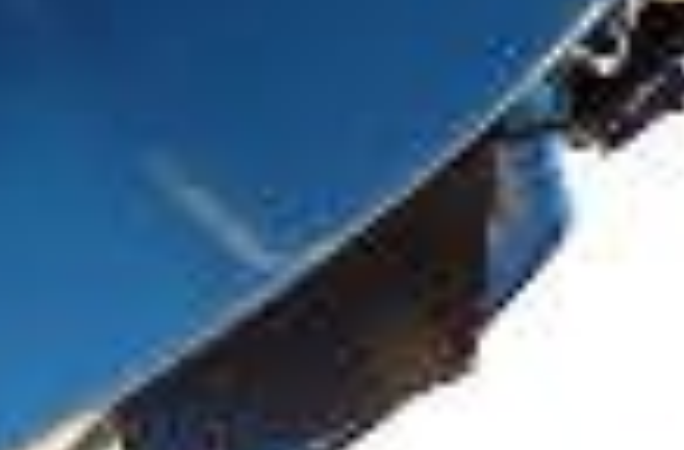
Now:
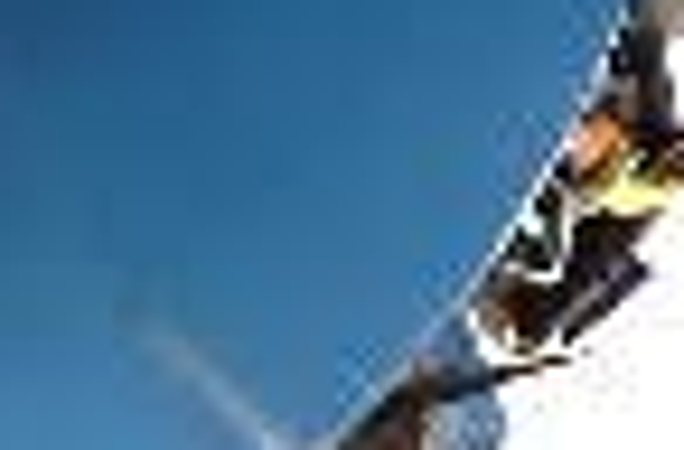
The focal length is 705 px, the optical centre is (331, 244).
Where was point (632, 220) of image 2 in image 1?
out of view
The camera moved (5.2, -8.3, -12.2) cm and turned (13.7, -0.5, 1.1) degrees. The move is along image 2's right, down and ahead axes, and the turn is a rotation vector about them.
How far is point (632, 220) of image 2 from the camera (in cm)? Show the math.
Same point in image 1: out of view, so can't triangulate
Depth ≈ 120.5 cm
